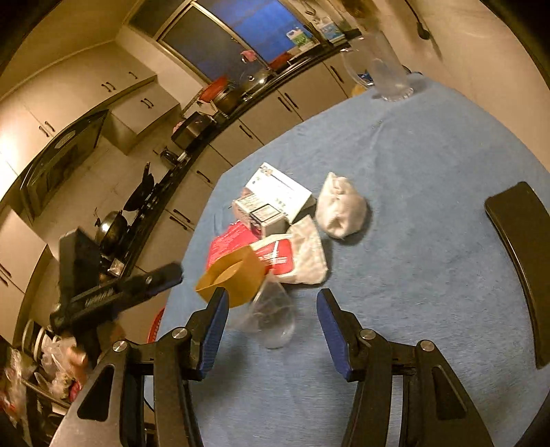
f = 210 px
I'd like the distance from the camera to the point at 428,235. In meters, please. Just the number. 0.16
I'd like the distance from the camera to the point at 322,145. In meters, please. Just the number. 0.38
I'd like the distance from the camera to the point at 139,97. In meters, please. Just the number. 1.31
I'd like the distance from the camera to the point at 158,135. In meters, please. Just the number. 1.76
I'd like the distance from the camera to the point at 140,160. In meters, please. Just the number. 1.55
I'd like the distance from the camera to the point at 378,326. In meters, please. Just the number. 0.15
